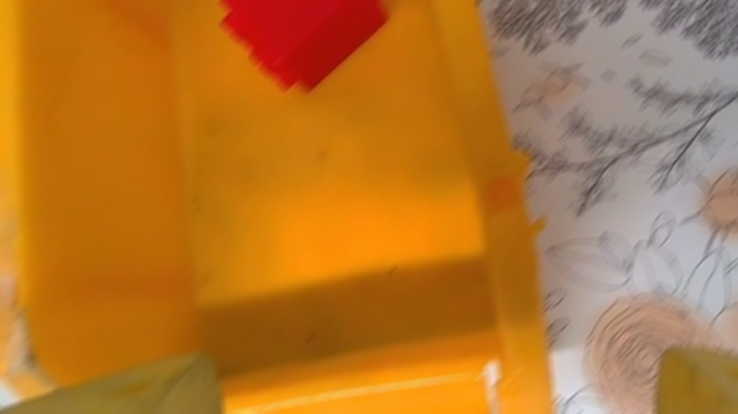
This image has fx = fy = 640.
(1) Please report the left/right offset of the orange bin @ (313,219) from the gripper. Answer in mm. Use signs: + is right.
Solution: -40
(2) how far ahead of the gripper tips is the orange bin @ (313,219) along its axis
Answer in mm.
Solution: 114
